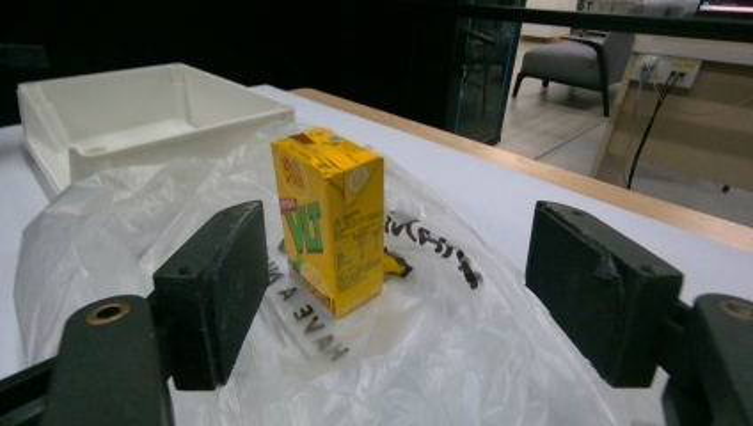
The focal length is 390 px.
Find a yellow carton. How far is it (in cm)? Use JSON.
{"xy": [327, 171], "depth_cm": 20.7}
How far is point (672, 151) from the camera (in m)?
1.281
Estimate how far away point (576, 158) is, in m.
2.130
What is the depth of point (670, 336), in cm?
6.8
